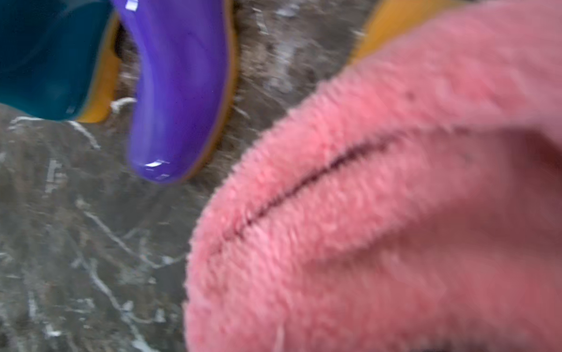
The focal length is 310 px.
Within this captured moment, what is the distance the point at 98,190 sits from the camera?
0.978ft

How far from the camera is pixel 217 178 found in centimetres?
23.6

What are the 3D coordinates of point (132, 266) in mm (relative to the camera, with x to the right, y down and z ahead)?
(-131, 72, 269)

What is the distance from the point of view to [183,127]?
20.5 cm

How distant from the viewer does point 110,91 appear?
11.50 inches

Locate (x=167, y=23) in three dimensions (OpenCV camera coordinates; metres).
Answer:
(-0.072, -0.090, 0.182)

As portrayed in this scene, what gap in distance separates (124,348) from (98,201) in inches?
4.91

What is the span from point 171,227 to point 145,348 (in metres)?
0.09

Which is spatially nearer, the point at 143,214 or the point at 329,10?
the point at 329,10

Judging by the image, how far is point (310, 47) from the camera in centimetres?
21.0

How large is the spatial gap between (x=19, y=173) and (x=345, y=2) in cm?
44.0

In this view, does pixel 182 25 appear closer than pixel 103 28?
Yes

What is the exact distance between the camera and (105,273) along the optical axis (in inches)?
11.16

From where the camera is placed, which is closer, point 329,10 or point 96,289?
point 329,10

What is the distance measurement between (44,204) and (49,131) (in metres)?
0.08

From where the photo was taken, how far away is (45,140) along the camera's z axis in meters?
0.35

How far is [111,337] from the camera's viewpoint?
274 mm

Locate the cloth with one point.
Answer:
(423,194)
